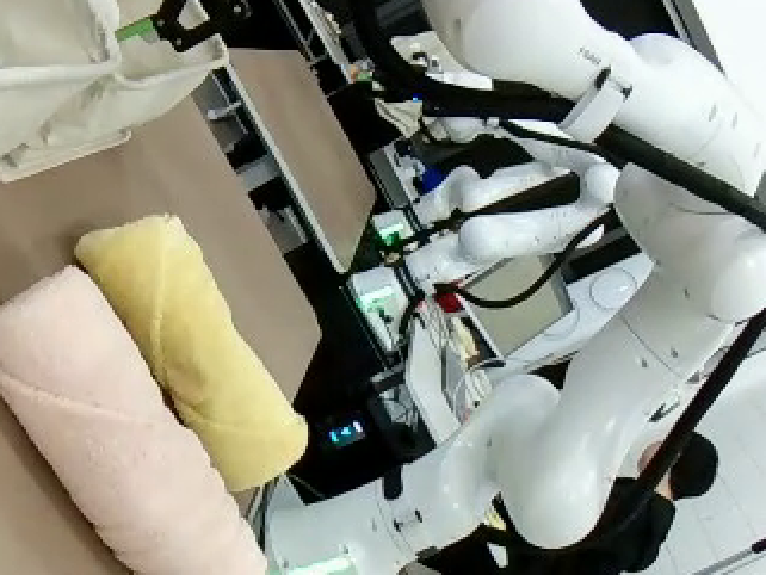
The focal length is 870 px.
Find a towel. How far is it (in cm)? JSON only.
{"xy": [65, 366], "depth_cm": 43.4}
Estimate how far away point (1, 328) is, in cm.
43.2
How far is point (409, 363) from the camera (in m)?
2.205
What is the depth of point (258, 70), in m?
2.065
